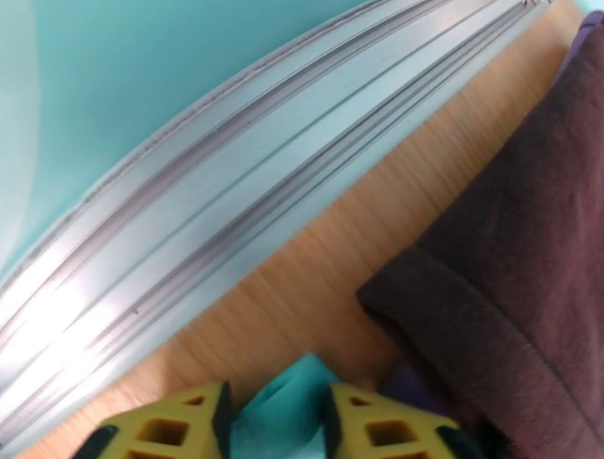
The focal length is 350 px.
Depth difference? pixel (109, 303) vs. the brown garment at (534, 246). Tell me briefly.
Approximately 3.5 cm.
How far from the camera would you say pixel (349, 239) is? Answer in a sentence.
It's roughly 10.1 cm from the lens.
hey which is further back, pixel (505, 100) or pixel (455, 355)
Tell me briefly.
Pixel (505, 100), I'd say.
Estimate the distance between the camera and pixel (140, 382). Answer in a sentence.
Pixel (140, 382) sits about 8.7 cm away.
